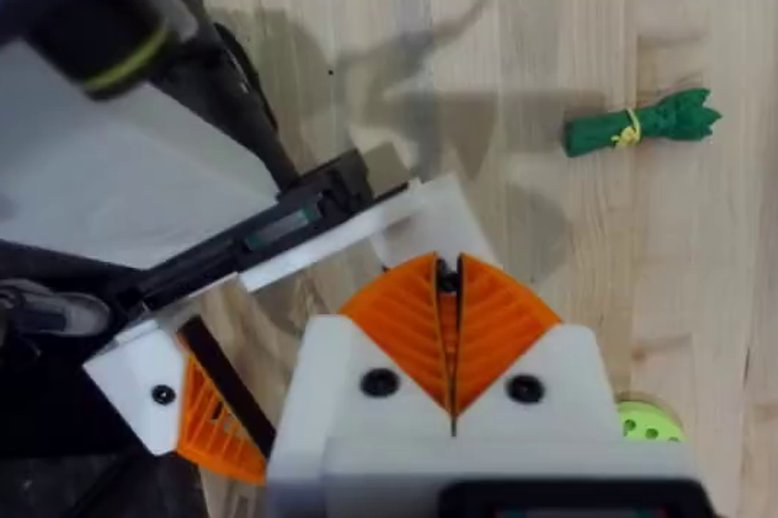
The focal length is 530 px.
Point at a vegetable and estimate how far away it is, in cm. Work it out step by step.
Position in the image: (640, 122)
Opposite edges: (564, 131), (717, 111)
Span in pixels = √((717 - 564)² + (131 - 111)²) = 154 px
Physical span ≈ 9.8 cm
Distance = focal length × physical span / span in pixels = 530 × 9.8 / 154 = 33.7 cm
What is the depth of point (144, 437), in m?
0.230
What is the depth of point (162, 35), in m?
0.086
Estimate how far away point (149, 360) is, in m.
0.222
